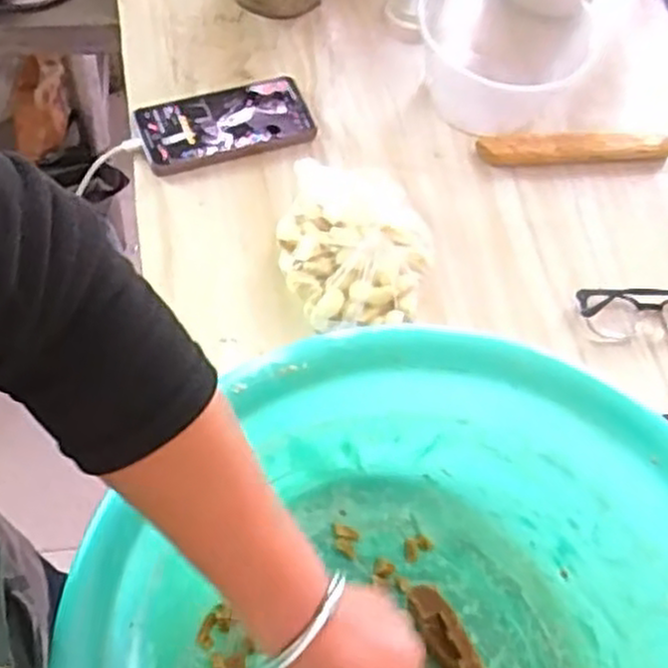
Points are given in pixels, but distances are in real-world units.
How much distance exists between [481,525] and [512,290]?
0.717 ft

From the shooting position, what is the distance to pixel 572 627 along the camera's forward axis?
60.6 centimetres

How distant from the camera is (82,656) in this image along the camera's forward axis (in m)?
0.41

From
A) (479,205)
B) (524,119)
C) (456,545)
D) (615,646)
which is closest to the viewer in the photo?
(615,646)

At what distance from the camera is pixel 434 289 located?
71.1 cm

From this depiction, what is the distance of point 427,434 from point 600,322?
21.8 cm

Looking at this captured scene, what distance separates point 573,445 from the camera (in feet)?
1.80

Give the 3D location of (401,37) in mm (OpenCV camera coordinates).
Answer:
(69, -308, 862)

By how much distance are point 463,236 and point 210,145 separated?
0.821 feet

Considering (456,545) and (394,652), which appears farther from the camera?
(456,545)

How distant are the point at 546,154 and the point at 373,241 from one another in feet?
0.73

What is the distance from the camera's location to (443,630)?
22.17 inches

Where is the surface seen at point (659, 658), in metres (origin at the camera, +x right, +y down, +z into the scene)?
(0.220, 0.220, 0.542)

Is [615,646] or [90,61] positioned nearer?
[615,646]

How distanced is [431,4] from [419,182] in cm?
20.0

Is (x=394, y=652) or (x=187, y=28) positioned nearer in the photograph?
(x=394, y=652)

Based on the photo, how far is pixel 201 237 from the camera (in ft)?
2.35

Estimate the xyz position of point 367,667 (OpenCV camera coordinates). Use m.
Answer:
(0.018, 0.181, 0.422)

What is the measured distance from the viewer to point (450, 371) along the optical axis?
21.21 inches

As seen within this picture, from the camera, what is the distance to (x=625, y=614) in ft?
1.87

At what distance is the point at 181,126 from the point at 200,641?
46.1 cm

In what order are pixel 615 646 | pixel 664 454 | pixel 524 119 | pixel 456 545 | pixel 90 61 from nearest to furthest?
pixel 664 454, pixel 615 646, pixel 456 545, pixel 524 119, pixel 90 61

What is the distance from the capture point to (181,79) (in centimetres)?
79.9
